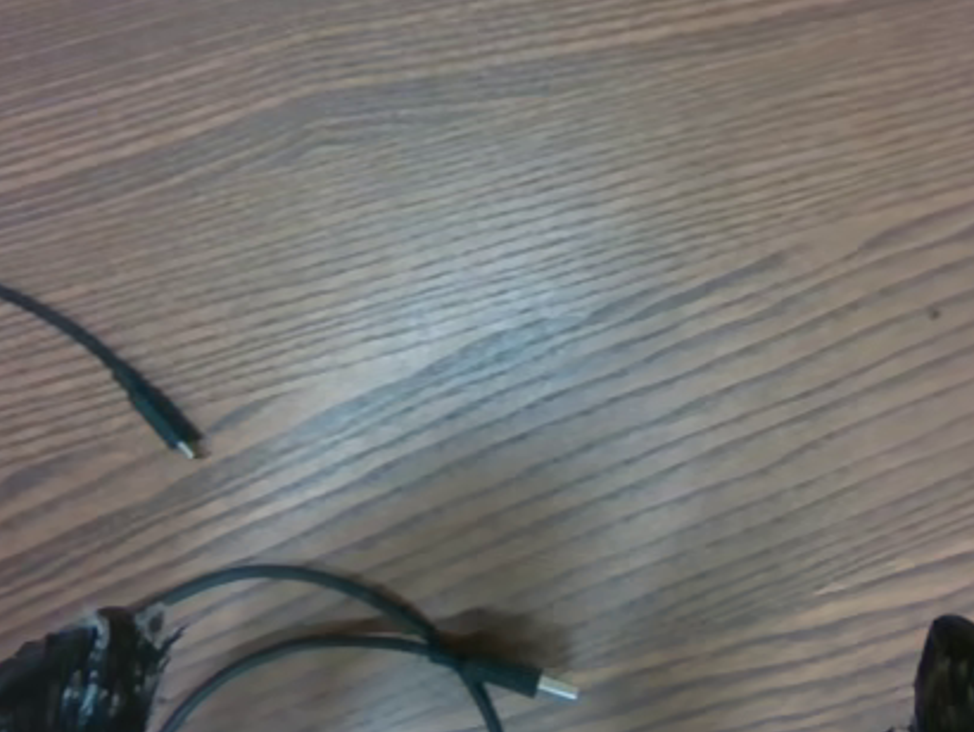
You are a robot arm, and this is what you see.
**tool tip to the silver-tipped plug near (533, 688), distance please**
around 16.1 cm

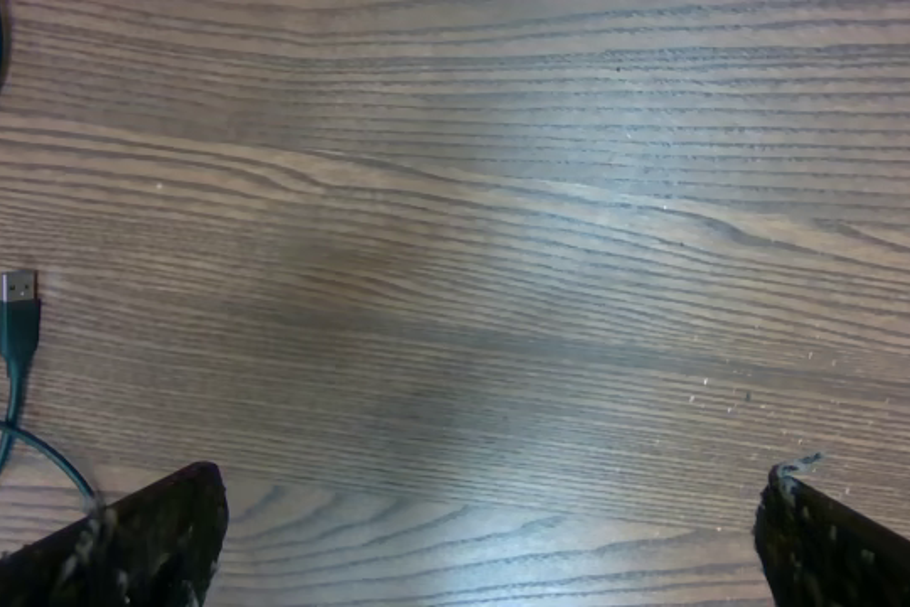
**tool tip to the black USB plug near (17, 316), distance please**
around 26.7 cm

